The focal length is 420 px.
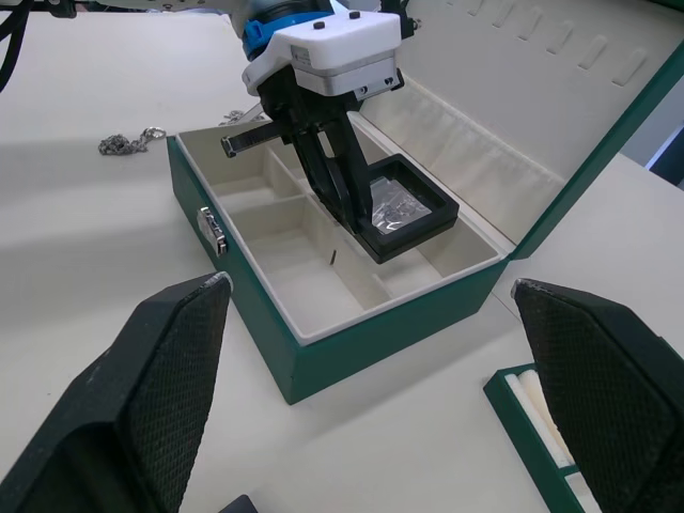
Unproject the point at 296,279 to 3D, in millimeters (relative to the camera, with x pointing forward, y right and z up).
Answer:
(309, -34, -17)

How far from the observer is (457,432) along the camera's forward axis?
0.868 feet

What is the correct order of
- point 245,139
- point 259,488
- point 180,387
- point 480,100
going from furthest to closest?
point 480,100 → point 245,139 → point 259,488 → point 180,387

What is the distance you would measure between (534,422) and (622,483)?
0.21m

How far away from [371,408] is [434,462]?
0.157 feet

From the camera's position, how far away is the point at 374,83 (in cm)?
20.6

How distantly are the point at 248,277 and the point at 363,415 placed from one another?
112mm

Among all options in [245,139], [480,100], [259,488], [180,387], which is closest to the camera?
[180,387]

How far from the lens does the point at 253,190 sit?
371 mm

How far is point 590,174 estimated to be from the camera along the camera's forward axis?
0.865 feet

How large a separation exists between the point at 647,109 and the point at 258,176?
29.2 centimetres

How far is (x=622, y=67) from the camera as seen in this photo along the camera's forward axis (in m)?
0.24

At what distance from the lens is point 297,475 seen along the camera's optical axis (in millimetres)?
229

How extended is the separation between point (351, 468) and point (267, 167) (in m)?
0.25

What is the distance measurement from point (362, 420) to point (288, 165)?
0.24 meters

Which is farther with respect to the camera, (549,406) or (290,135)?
(290,135)

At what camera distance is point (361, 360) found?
0.878 ft

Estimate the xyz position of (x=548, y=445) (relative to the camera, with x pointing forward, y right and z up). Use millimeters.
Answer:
(247, 123, -113)

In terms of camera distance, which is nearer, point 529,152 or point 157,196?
point 529,152

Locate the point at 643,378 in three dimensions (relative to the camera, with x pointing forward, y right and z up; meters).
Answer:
(0.062, 0.045, -0.018)

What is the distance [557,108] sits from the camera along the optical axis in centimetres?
27.5

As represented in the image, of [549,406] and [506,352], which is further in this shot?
[506,352]

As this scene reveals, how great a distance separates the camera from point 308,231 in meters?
0.34
